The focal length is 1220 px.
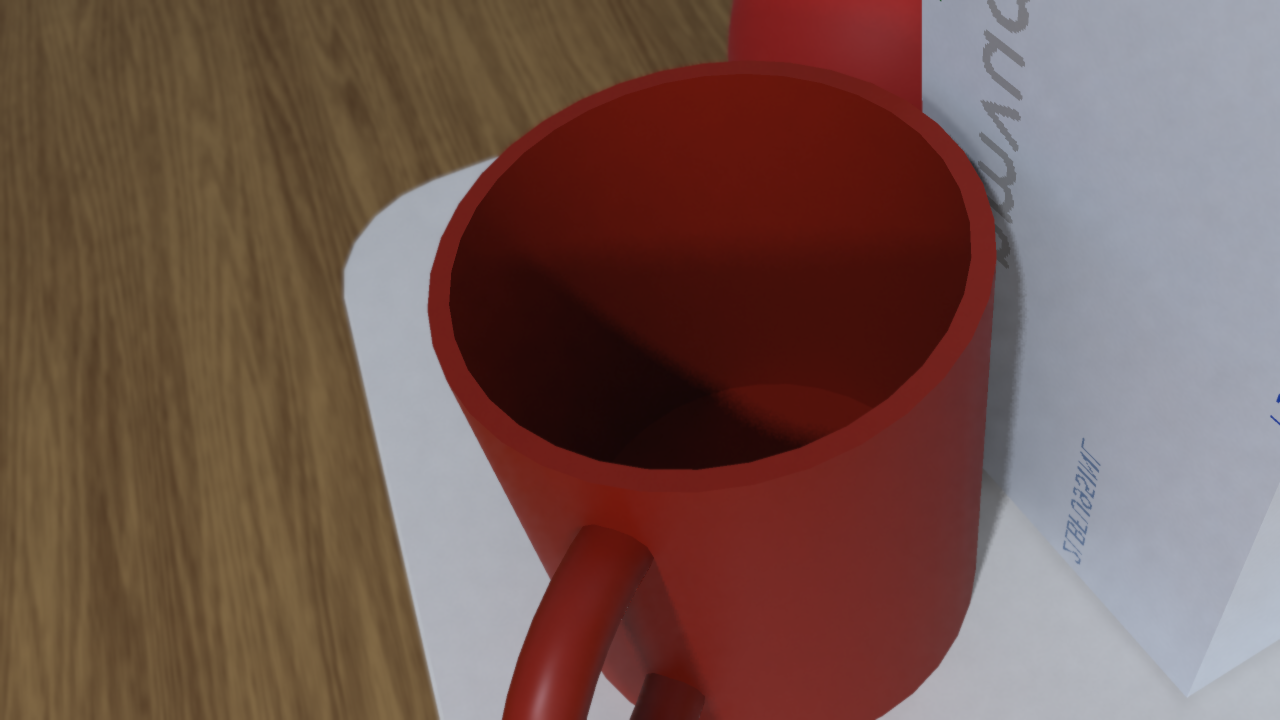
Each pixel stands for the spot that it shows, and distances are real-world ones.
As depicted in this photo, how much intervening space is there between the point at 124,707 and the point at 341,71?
0.468m

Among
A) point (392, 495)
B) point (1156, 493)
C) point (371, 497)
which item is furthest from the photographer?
point (371, 497)

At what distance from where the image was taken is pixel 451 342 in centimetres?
15.8

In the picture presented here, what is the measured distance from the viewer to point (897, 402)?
13.9cm

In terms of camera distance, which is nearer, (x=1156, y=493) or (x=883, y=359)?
(x=1156, y=493)

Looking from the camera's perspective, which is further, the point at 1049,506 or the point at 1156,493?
the point at 1049,506

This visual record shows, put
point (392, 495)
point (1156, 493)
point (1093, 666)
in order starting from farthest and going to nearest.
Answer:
point (392, 495) → point (1093, 666) → point (1156, 493)

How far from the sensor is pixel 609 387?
224 millimetres

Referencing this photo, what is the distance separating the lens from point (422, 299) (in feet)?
0.910

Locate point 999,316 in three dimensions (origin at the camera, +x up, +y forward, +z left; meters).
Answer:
(0.007, 0.188, -0.055)

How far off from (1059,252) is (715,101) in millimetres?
55

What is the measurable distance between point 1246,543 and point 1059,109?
6.0 centimetres

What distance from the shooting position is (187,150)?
847mm

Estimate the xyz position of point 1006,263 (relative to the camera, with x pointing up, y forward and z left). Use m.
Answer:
(0.014, 0.177, -0.053)

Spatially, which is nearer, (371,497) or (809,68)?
(809,68)

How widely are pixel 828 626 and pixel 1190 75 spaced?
85 millimetres

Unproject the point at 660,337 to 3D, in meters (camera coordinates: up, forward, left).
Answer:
(0.004, 0.224, -0.004)

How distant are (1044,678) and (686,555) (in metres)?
0.083

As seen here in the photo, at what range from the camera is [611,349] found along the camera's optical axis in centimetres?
21.8

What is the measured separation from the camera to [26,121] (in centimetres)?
90.4

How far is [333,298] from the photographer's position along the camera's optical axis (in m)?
0.733

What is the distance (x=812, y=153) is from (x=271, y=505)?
523 millimetres

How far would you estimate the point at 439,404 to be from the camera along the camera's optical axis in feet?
0.846
